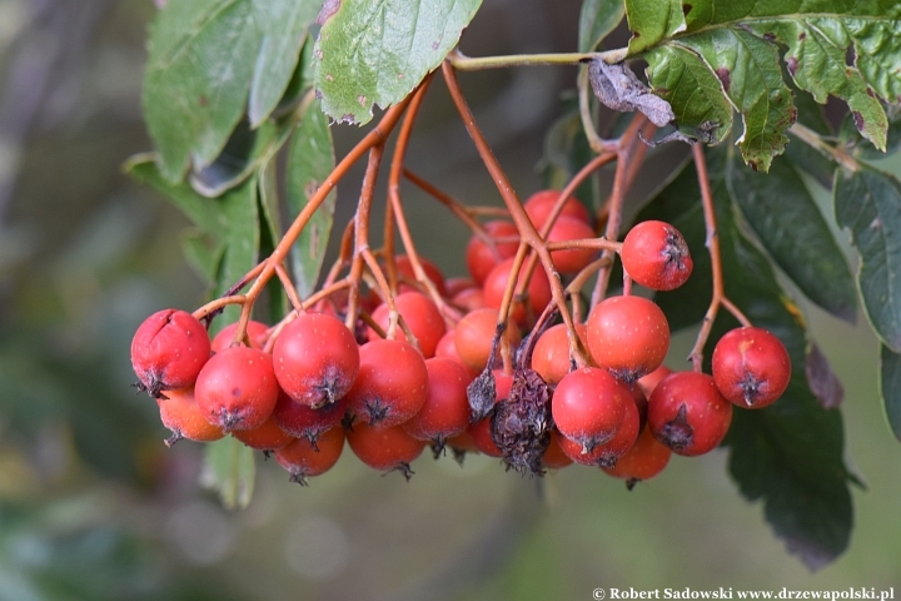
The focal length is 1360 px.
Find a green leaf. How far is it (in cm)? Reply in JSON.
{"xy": [781, 428], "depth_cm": 20.9}
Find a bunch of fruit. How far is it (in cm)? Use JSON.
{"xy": [467, 366], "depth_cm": 16.9}
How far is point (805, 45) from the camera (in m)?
0.16
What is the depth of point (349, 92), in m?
0.16
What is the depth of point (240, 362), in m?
0.15
